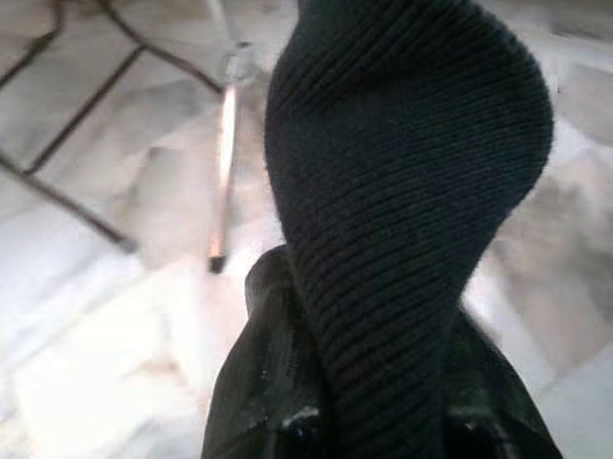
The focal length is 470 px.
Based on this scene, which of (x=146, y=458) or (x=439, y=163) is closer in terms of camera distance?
(x=439, y=163)

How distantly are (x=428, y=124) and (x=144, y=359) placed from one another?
773 millimetres

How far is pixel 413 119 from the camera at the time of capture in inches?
2.42

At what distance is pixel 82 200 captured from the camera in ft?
2.998

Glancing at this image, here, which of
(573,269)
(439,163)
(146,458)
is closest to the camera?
(439,163)

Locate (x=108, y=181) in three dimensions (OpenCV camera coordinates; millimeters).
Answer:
(-397, -97, 940)

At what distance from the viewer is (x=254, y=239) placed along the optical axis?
857 millimetres

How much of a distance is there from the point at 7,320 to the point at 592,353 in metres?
0.978

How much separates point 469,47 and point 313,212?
2.9cm

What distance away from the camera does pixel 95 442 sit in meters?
0.679

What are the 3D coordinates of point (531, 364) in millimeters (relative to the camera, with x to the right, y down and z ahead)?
(361, 216, 756)

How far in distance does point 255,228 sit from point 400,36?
0.817 meters

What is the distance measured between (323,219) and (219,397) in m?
0.028

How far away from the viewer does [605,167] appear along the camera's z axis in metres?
0.935

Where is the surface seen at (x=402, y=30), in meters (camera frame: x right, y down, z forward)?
(0.012, -0.026, 0.060)

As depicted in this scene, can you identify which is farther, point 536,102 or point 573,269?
point 573,269

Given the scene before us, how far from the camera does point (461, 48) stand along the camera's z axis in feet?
0.197

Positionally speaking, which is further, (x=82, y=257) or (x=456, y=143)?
(x=82, y=257)

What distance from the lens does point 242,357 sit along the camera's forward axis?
0.064m

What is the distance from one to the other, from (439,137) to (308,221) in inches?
0.79

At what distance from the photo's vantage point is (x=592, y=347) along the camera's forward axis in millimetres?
774

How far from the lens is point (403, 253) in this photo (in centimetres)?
5.6

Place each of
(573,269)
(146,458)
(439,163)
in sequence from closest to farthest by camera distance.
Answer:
1. (439,163)
2. (146,458)
3. (573,269)
